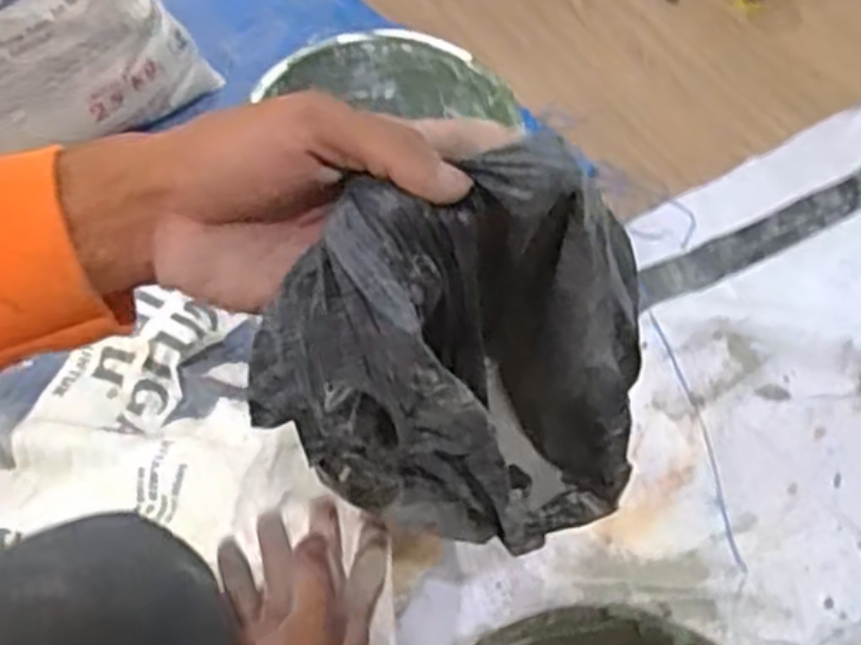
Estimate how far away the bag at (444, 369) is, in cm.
44.8
